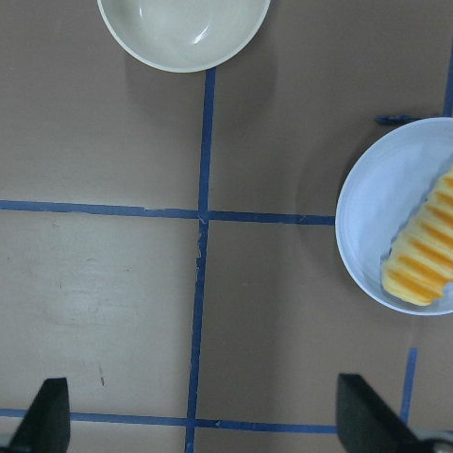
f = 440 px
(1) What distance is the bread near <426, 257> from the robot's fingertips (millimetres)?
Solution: 360 millimetres
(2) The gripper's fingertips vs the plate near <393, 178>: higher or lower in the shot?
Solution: lower
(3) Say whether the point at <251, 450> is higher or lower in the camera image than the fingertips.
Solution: lower
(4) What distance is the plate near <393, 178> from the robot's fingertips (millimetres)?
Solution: 386 millimetres
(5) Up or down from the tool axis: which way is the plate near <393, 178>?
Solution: up
